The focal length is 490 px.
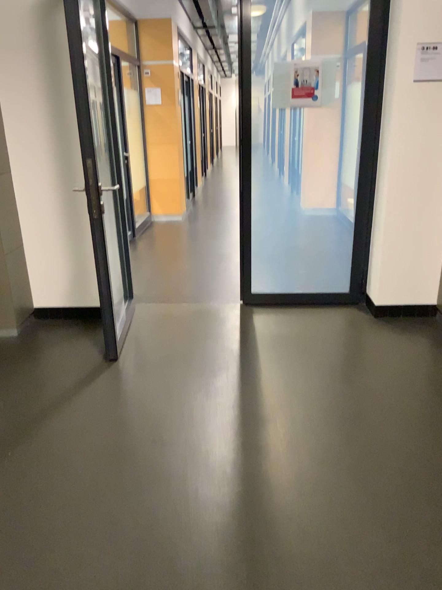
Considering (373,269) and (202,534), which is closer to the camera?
(202,534)

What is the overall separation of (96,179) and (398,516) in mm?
2147

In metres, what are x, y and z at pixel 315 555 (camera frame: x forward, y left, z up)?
(1.66, -0.32, -0.91)

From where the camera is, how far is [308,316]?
3.72m

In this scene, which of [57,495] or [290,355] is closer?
[57,495]

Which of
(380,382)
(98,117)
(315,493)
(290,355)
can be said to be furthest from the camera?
(290,355)

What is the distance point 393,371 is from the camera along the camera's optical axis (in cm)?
286

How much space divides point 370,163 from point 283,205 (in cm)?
67

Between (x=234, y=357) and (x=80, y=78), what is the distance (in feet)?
5.95

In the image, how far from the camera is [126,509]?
1.88m

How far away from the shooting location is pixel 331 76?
3287 mm

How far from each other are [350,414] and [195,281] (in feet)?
7.78

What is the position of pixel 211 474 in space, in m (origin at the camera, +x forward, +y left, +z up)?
(2.06, 0.03, -0.79)

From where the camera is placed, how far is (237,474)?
2.06 m

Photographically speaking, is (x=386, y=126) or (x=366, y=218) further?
(x=366, y=218)

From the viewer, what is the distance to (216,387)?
2746mm

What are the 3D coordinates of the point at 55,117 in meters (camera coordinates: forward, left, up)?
(3.19, 1.08, 1.12)

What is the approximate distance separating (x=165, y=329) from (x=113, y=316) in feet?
1.31

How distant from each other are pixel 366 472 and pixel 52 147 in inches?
106

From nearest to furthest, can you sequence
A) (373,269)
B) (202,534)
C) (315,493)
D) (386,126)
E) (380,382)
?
(202,534)
(315,493)
(380,382)
(386,126)
(373,269)

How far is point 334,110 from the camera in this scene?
11.0 feet

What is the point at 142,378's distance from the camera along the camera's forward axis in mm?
2859

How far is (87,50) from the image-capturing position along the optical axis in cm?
245
